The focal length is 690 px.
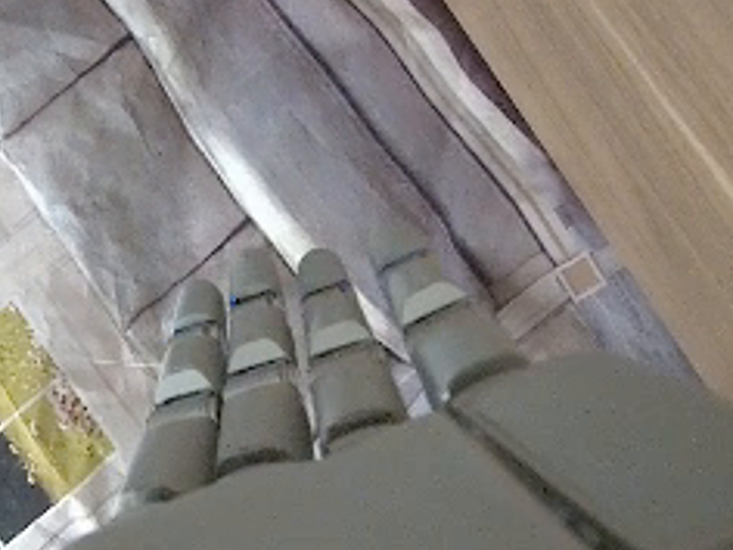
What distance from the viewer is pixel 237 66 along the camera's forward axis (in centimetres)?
60.8

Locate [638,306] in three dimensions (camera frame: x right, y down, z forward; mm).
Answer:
(186, 23, 574)

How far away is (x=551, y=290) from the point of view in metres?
0.57

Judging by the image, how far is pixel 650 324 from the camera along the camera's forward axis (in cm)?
57.2

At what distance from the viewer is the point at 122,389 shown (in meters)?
0.55

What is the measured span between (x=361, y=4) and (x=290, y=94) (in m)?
0.09

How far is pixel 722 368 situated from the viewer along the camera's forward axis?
0.51 m

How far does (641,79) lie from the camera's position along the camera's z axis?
40.2 centimetres

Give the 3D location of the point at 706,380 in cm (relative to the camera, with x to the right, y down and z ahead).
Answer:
(21.6, 6.7, 54.1)

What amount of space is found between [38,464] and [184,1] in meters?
0.39

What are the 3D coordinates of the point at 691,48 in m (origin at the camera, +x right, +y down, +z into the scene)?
(0.133, -0.090, 0.355)

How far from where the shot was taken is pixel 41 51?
0.57m

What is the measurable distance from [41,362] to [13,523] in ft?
0.41

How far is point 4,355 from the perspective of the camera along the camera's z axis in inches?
20.06

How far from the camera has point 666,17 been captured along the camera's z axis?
1.168 ft
